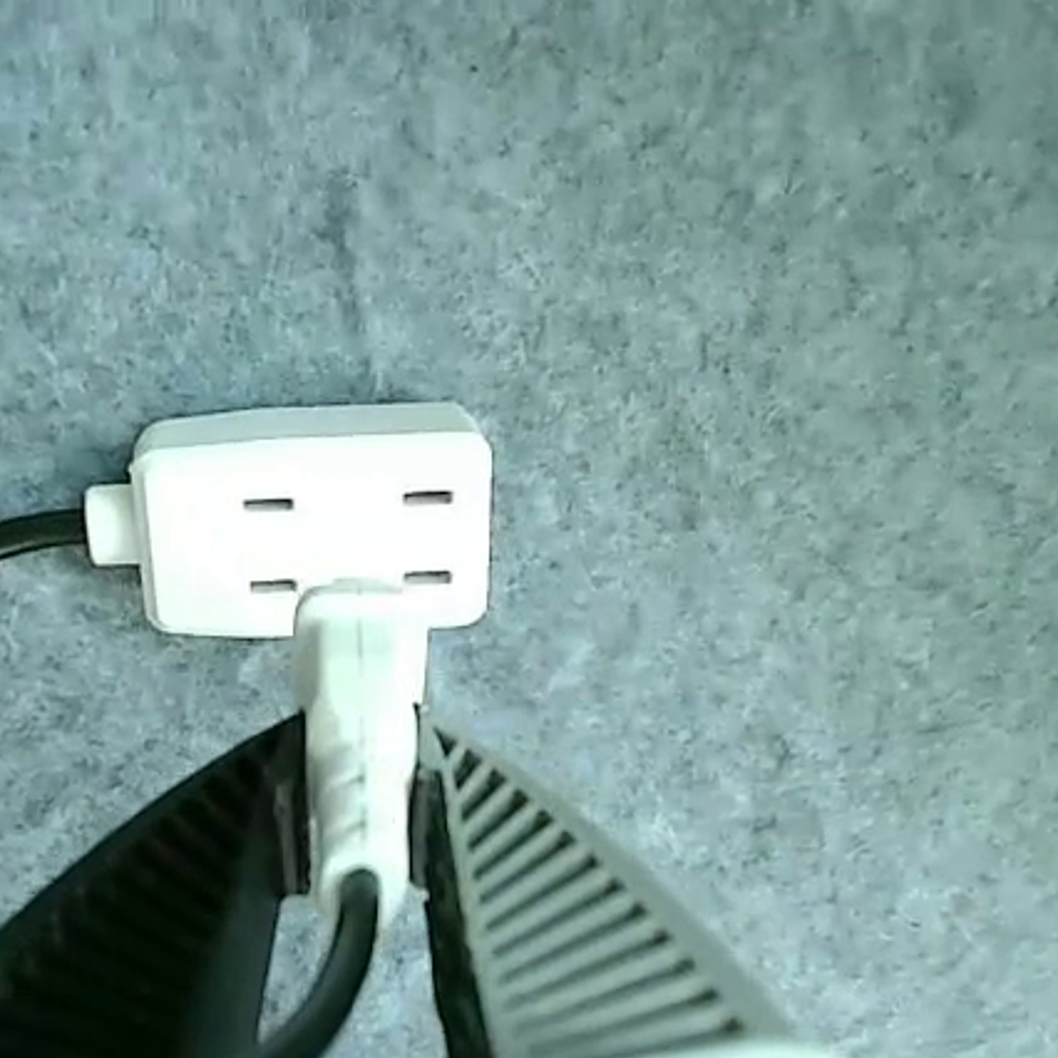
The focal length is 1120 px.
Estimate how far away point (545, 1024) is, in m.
0.084
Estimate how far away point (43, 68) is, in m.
0.143
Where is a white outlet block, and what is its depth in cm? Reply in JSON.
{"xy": [314, 497], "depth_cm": 15.1}
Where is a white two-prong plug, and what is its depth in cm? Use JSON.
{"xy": [353, 659], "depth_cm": 12.1}
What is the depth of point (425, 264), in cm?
16.3
